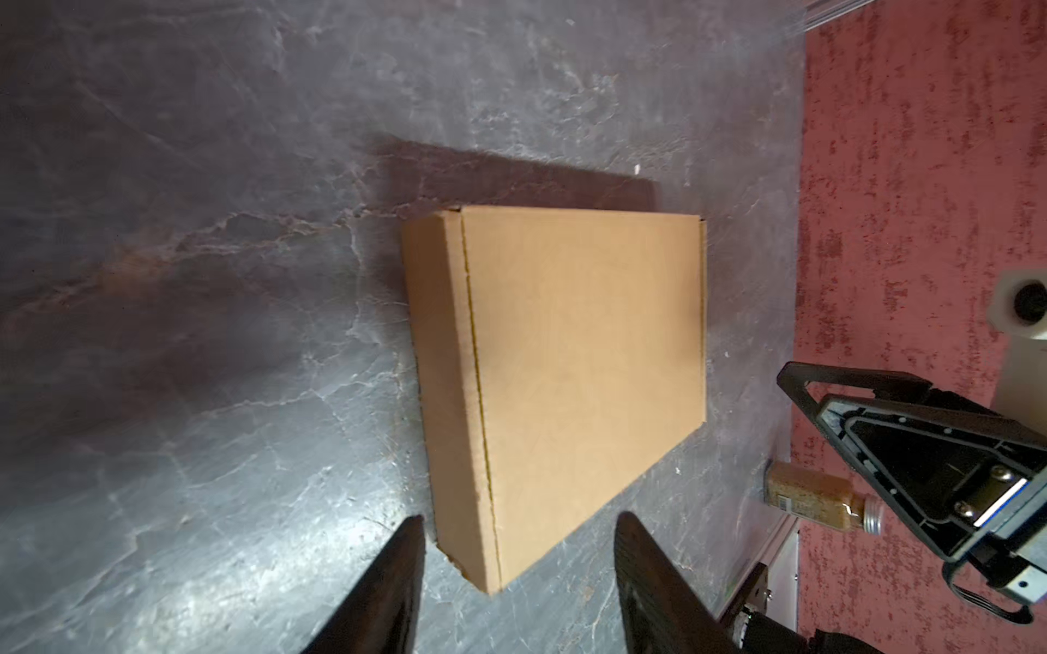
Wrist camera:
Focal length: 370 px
Edge to edge, how wide is the paper box in centimeters? Digits only.

14.0

how wide would u say the small capped bottle is
[centimeters] Digits only.

6.0

Which of the two, the small capped bottle or the paper box, is further from the camera?

small capped bottle

